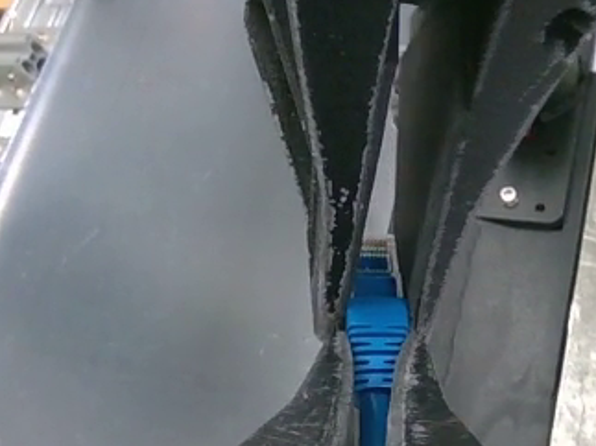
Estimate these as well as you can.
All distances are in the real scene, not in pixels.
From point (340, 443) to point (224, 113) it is 52.6 cm.
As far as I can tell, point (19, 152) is 68.7 cm from the camera.
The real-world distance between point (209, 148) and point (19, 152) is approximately 20.0 cm.
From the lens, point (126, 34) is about 69.3 cm away.
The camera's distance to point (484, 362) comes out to 42.3 cm.
